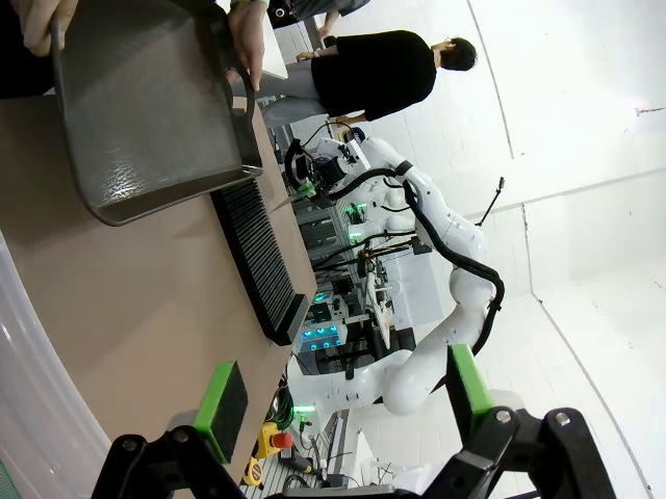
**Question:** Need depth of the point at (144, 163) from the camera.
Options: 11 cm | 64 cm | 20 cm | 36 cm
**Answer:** 36 cm

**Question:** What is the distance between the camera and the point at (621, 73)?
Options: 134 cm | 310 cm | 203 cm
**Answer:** 310 cm

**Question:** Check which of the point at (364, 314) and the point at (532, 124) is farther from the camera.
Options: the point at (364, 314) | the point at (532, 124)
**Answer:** the point at (532, 124)

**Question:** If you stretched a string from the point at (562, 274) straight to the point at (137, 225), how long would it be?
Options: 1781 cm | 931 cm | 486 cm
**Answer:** 486 cm

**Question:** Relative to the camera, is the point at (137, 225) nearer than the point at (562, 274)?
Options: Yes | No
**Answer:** Yes

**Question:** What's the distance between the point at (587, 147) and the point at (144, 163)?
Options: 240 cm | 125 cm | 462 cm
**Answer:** 462 cm

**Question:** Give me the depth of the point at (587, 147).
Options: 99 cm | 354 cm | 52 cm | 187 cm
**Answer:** 354 cm

